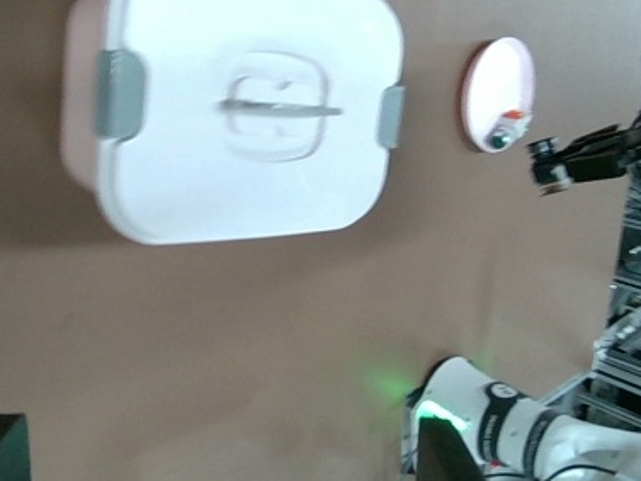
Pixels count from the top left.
Query: For alignment with the white box near (243, 94), how much vertical motion in the tool frame does the gripper need? Measure in inches. Digits only. Use signs: + is up.
Result: +4.8
Query: how far ahead of the gripper tips is the white box near (243, 94) along its axis
Measure in inches. Digits only.
Result: 16.2
